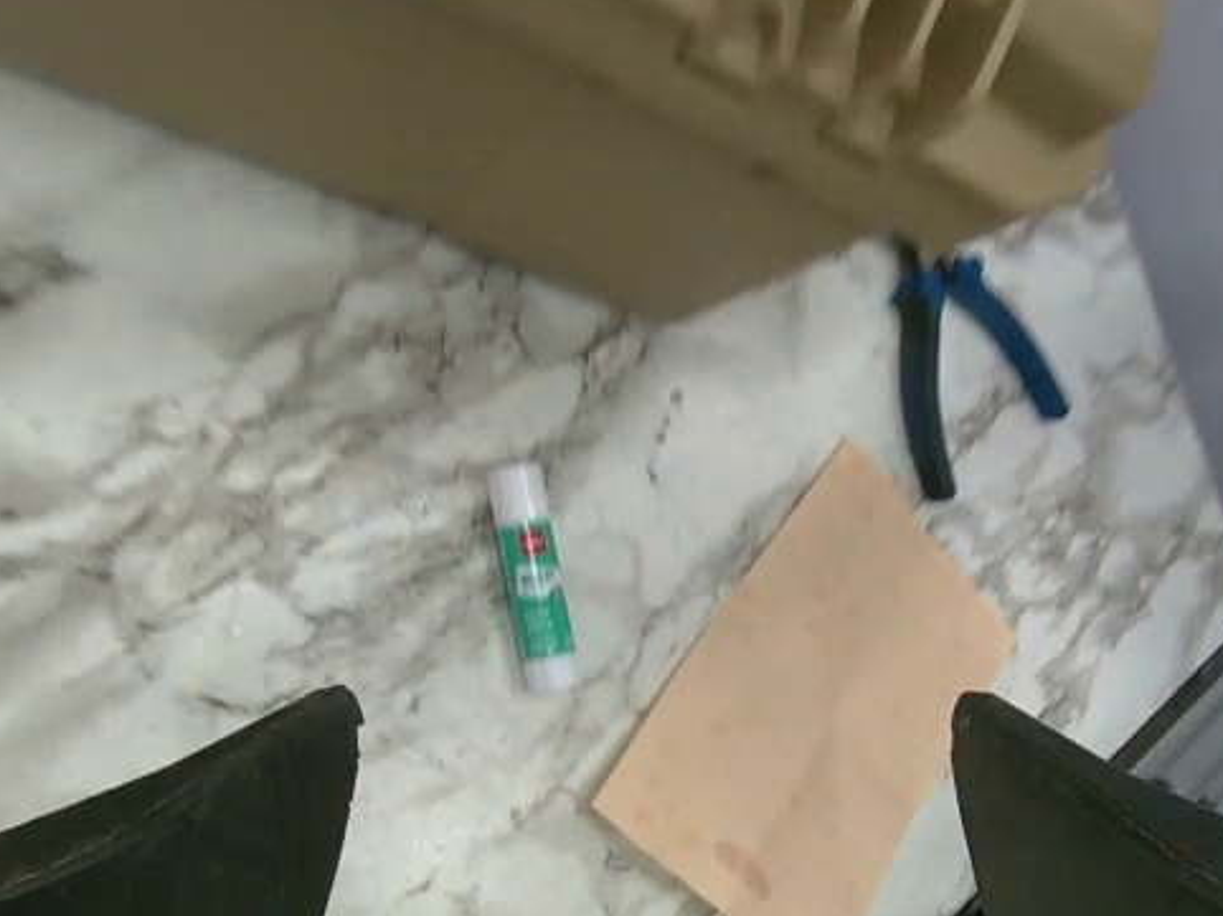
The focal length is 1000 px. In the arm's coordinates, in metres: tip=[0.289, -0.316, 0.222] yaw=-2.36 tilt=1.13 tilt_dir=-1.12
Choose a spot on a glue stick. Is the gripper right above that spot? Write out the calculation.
Glue stick: pixel (529, 551)
Going straight down, the gripper lands at: (311, 729)
Offset right in the image ≈ 0.065 m
Offset up in the image ≈ 0.061 m
Image right, in the arm's axes = (cos(yaw), sin(yaw)) = (cos(-2.36), sin(-2.36)) = (-0.710, -0.704)
Image up, in the arm's axes = (-sin(yaw), cos(yaw)) = (0.704, -0.710)
Move = offset right * image right + offset up * image up = 0.065 * (-0.710, -0.704) + 0.061 * (0.704, -0.710) = (-0.003, -0.089) m
New position = tip + move = (0.289, -0.316) + (-0.003, -0.089) = (0.286, -0.405) m
Length of the move = sqrt((-0.003)^2 + (-0.089)^2) = 0.089 m
Lined up (within 0.02 m)? 0.089 >= 0.02, so no
